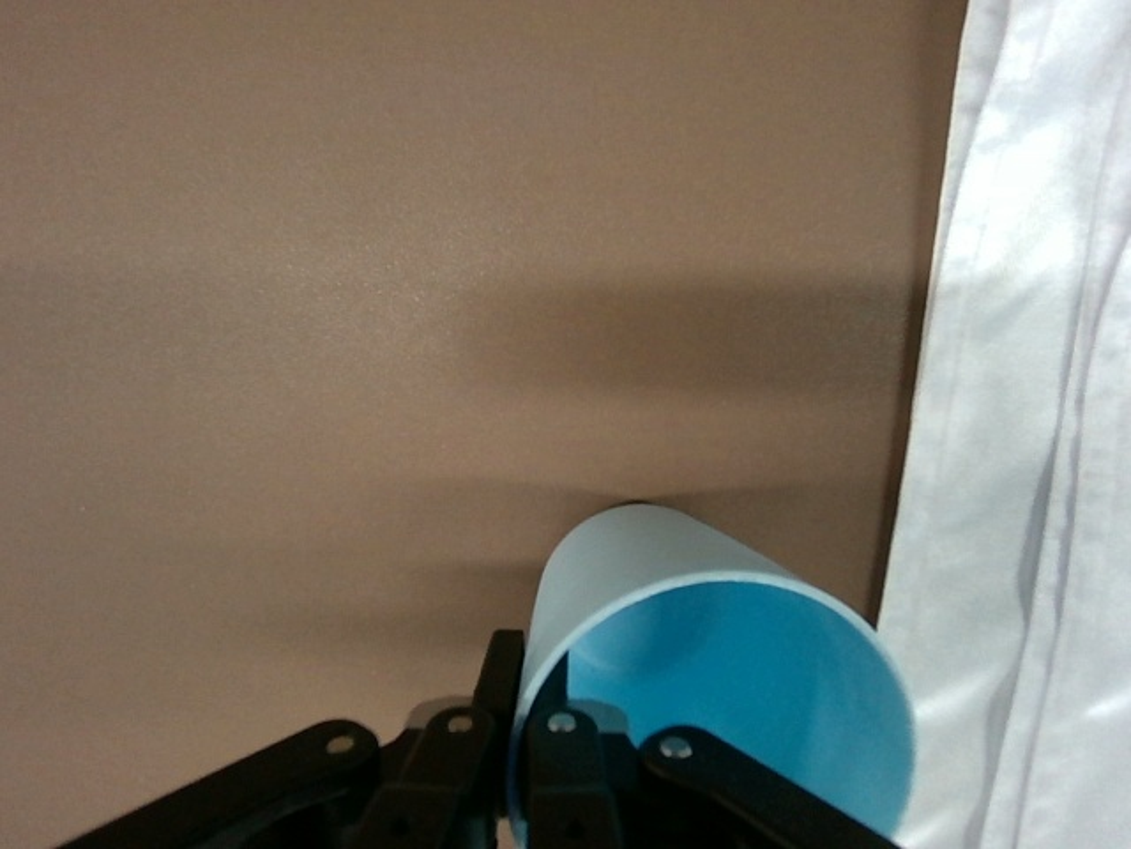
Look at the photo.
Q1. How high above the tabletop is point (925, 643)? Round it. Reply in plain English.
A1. It's 0.00 m up.

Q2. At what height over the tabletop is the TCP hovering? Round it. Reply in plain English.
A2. The tips are 0.04 m up.

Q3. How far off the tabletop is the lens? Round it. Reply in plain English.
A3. The camera is at 0.19 m.

